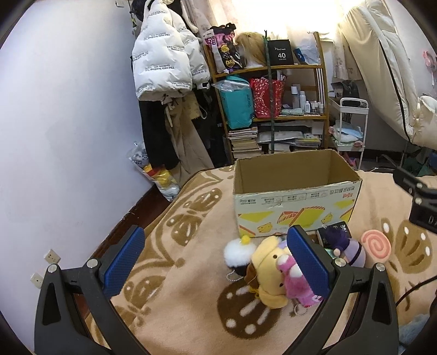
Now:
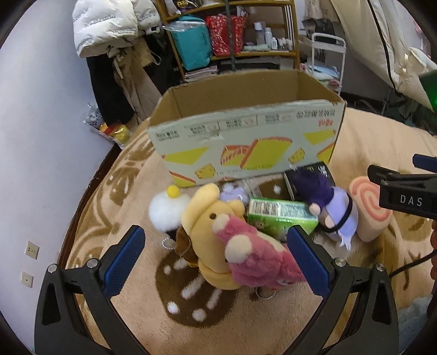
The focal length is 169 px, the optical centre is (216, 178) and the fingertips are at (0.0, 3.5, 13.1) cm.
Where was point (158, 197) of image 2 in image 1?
[232, 242]
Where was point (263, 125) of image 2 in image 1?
[308, 199]
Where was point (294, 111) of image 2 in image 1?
[328, 190]
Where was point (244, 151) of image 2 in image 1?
[294, 215]
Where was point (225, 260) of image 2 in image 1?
[280, 285]
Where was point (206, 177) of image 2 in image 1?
[265, 231]
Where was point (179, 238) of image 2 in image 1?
[249, 271]
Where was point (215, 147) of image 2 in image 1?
[276, 212]
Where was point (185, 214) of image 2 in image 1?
[255, 255]
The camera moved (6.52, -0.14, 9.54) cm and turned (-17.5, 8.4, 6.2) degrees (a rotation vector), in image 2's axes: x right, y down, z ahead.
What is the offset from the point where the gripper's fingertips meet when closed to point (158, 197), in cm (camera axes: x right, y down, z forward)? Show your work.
Match in image 1: (232, 242)
Lens distortion: too large to triangulate
Depth by eye: about 19.5 cm
Right of the camera: about -7.0 cm
Down from the camera: about 2.4 cm
Offset = (right, down, depth) - fingertips = (-7.0, 2.4, 19.5) - (0.0, 3.5, 13.1) = (-7.0, -1.1, 6.4) cm
Is that point where the fingertips would close? no
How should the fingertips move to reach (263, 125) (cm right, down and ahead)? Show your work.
Match in image 1: (308, 199)
Lens distortion: too large to triangulate
Depth by eye: about 17.4 cm
Right of the camera: about 5.1 cm
Down from the camera: about -5.7 cm
Offset = (right, down, depth) - fingertips = (5.1, -5.7, 17.4) - (0.0, 3.5, 13.1) = (5.1, -9.2, 4.3) cm
Is that point where the fingertips would close? no
